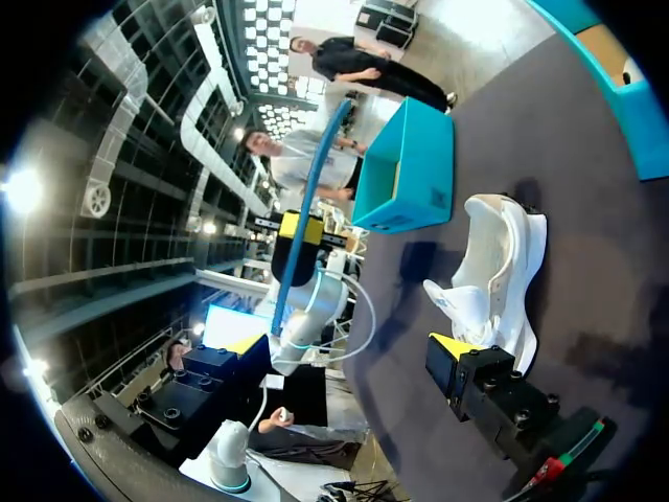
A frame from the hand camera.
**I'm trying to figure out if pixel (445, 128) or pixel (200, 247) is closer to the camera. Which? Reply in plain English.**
It's pixel (445, 128).

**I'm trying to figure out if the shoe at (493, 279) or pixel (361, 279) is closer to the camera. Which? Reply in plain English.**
It's the shoe at (493, 279).

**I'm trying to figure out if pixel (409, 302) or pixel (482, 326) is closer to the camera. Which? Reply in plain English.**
It's pixel (482, 326).

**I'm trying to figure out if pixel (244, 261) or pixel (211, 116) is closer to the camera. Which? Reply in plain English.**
It's pixel (211, 116).

